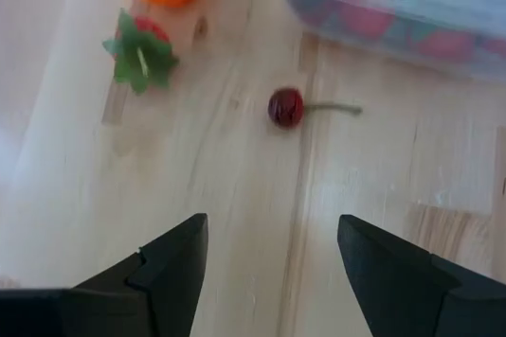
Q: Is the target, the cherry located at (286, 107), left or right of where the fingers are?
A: right
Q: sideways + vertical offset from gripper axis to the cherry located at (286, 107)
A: 0.011 m to the right, 0.033 m up
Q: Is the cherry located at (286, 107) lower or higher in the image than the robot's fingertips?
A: higher
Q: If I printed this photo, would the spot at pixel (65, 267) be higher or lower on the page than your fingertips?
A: lower
